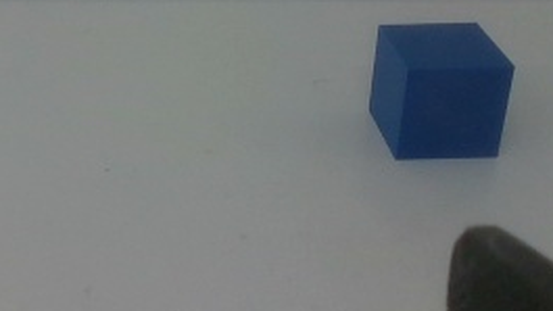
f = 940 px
How much is the width of the blue cube (inches)? Roughly is fine. Answer in JSON. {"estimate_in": 3}
